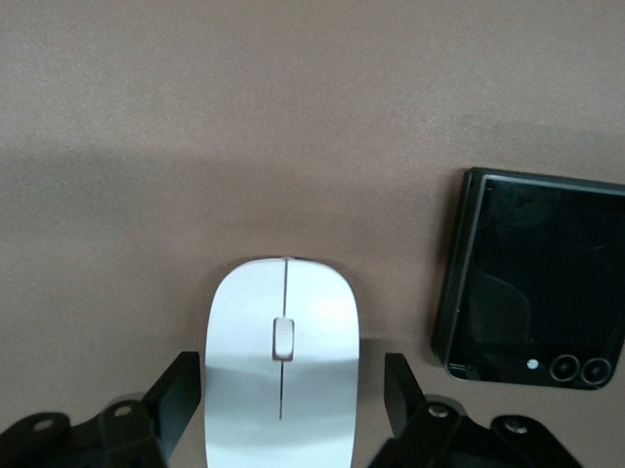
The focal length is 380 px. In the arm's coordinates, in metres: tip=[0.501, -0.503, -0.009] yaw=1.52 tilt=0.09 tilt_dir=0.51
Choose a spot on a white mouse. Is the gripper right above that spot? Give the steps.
White mouse: pixel (282, 366)
Spot straight below the gripper: (291, 381)
Error right in the image ≈ -0.003 m
Error up in the image ≈ 0.020 m
Image right, in the arm's axes = (cos(yaw), sin(yaw)) = (cos(1.52), sin(1.52)) = (0.051, 0.999)
Image up, in the arm's axes = (-sin(yaw), cos(yaw)) = (-0.999, 0.051)
Move = error right × image right + error up × image up = -0.003 × (0.051, 0.999) + 0.020 × (-0.999, 0.051) = (-0.020, -0.002) m
New position = tip + move = (0.501, -0.503) + (-0.020, -0.002) = (0.481, -0.505) m
Distance to move = √((-0.020)² + (-0.002)²) = 0.02010 m
Lined up (within 0.02 m)? 0.02010 ≥ 0.02, so no
